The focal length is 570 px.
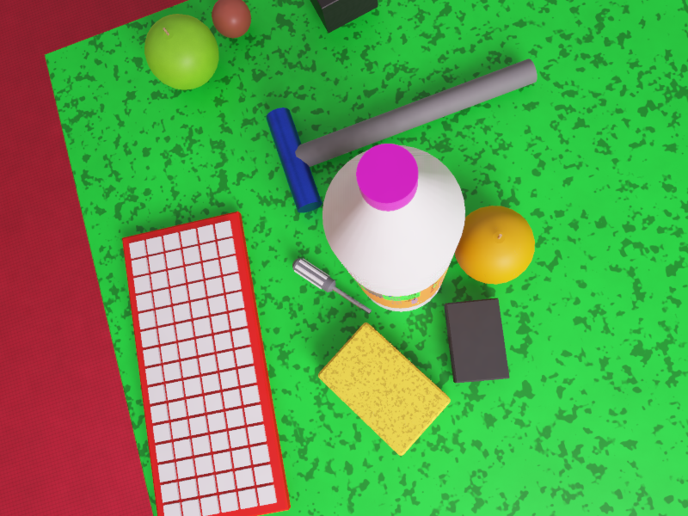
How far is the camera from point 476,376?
523 millimetres

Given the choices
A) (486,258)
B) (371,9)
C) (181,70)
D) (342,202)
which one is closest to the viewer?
(342,202)

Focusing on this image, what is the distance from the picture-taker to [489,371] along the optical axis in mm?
522

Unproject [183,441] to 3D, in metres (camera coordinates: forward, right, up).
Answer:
(0.557, -0.158, -0.181)

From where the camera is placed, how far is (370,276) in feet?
1.119

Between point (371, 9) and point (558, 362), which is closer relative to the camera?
point (558, 362)

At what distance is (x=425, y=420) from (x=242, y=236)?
0.259 metres

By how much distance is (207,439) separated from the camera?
554 mm

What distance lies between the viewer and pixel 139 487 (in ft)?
4.020

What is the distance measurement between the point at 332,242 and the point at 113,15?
1.368 m

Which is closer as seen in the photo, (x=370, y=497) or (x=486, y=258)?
(x=486, y=258)

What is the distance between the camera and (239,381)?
56.3 centimetres

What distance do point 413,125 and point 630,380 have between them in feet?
1.067

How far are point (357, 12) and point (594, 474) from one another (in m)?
0.526

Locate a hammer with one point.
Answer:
(381, 127)

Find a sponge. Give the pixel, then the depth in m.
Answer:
(383, 388), 0.528 m

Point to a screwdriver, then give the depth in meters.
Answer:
(322, 280), 0.569 meters

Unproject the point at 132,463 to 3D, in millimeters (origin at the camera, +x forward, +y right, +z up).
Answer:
(1235, -462, -450)

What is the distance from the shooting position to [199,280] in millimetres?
586

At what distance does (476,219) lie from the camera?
51.7cm

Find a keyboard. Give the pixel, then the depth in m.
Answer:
(204, 371), 0.566 m
